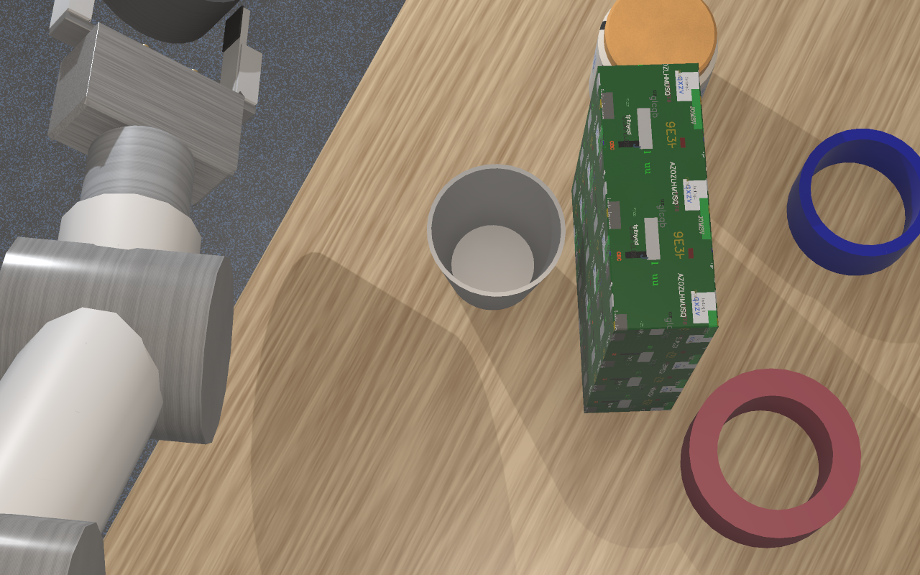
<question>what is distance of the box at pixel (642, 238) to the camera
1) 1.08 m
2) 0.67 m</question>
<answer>1</answer>
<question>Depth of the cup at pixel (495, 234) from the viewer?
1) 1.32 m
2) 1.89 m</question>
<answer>1</answer>
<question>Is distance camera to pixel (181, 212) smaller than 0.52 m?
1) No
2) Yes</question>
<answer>1</answer>
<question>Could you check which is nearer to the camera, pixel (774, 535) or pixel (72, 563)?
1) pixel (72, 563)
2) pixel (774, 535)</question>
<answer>1</answer>
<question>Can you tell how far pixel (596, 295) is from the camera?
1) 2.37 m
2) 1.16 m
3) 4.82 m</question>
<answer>2</answer>
